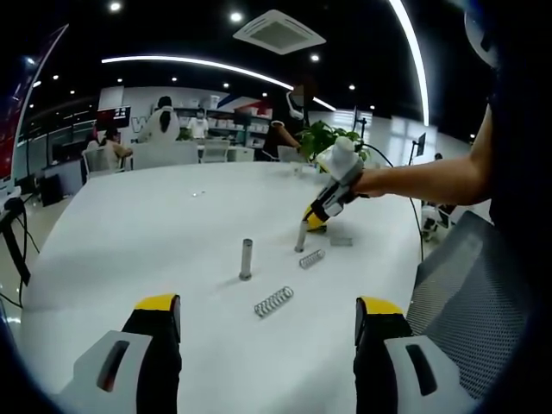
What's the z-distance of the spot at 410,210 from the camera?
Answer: 72.2 cm
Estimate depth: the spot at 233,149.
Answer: 306.1 cm
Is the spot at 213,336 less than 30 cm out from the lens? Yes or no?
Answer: yes
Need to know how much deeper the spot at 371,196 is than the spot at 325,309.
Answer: 12.5 cm
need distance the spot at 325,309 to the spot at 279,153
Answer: 154.8 cm
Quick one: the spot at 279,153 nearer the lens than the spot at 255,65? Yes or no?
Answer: yes
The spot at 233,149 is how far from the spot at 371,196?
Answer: 309.4 cm
